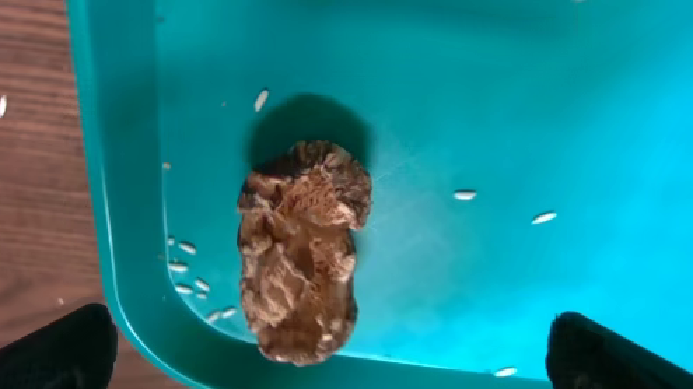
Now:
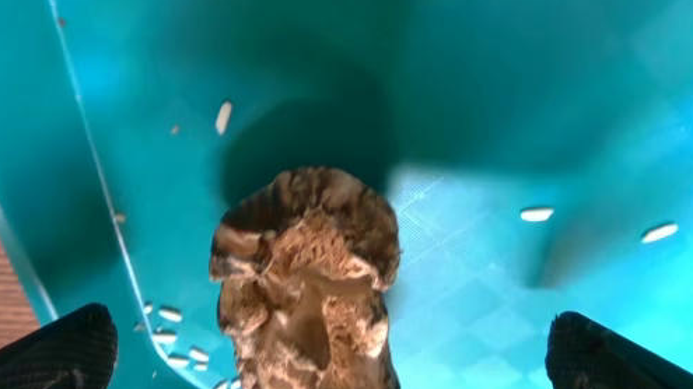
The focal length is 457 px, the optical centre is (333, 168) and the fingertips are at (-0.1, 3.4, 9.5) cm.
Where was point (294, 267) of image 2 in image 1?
[296, 211]
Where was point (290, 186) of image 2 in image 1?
[305, 149]
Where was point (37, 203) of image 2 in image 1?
[121, 148]
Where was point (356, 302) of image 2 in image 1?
[335, 241]
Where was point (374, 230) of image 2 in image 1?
[356, 185]
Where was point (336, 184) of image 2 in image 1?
[336, 151]
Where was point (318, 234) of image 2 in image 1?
[316, 187]
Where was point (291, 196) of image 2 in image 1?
[306, 155]
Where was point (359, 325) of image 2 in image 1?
[336, 256]
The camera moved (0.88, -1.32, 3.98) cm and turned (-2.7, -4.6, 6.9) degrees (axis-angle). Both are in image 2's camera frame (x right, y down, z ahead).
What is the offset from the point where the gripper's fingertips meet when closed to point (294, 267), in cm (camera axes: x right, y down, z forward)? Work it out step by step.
Match in image 1: (296, 211)
Lens distortion: small
Without the rotation = (296, 211) rotated by (2.7, 4.6, -6.9) degrees = (337, 191)
Shift in y = 191 - 267 = -76 px
Pixels from centre = 191 - 168 = 23 px
Depth = (focal length * move down - pixels from centre * move ahead) / shift = (457 * (-1.32) - 23 * 3.98) / (-76) = (-603.24 - 91.54) / (-76) = -694.78 / (-76) = 9.1 cm
Right of the camera = (x - centre x) * depth / focal length = (294 - 333) * 9.1 / 457 = -0.8 cm
Down from the camera = (y - centre y) * depth / focal length = (267 - 168) * 9.1 / 457 = 2.0 cm
Offset = (right, down, depth) - fingertips = (-0.8, 2.0, 9.1) - (-0.1, 3.4, 9.5) = (-0.7, -1.4, -0.4) cm
Is that point where the fingertips would close? maybe
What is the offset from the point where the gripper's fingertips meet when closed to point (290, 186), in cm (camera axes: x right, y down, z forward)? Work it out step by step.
Match in image 1: (305, 149)
Lens distortion: small
Without the rotation = (305, 149) rotated by (2.7, 4.6, -6.9) degrees = (338, 129)
Shift in y = 129 - 186 = -57 px
Pixels from centre = 129 - 168 = -39 px
Depth = (focal length * move down - pixels from centre * move ahead) / shift = (457 * (-1.32) - (-39) * 3.98) / (-57) = (-603.24 - (-155.22)) / (-57) = -448.02 / (-57) = 7.9 cm
Right of the camera = (x - centre x) * depth / focal length = (290 - 333) * 7.9 / 457 = -0.7 cm
Down from the camera = (y - centre y) * depth / focal length = (186 - 168) * 7.9 / 457 = 0.3 cm
Offset = (right, down, depth) - fingertips = (-0.7, 0.3, 7.9) - (-0.1, 3.4, 9.5) = (-0.6, -3.1, -1.6) cm
Is that point where the fingertips would close? no
